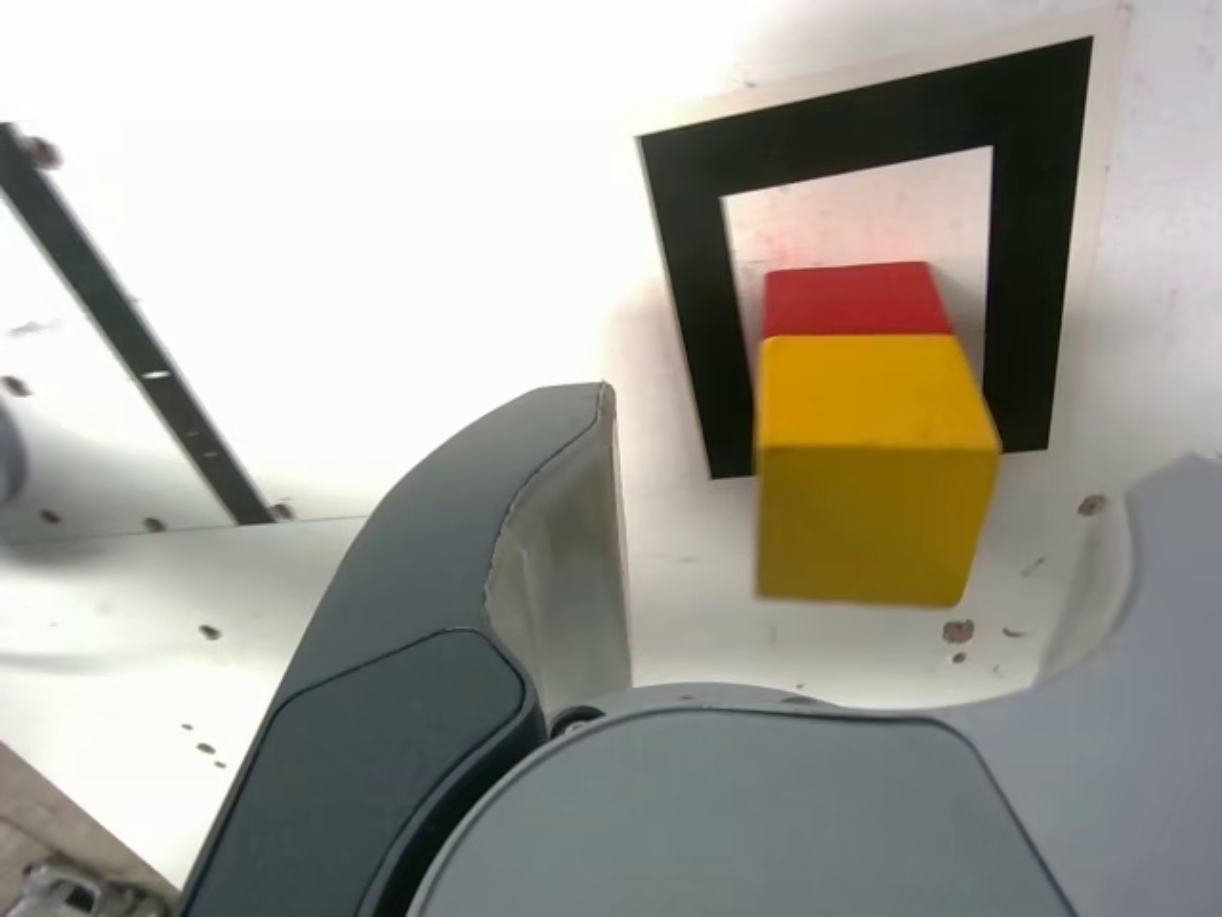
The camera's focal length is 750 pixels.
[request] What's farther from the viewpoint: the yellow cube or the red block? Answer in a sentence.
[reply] That would be the red block.
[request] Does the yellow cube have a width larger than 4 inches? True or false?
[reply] False
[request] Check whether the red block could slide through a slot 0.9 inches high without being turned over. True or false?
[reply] False
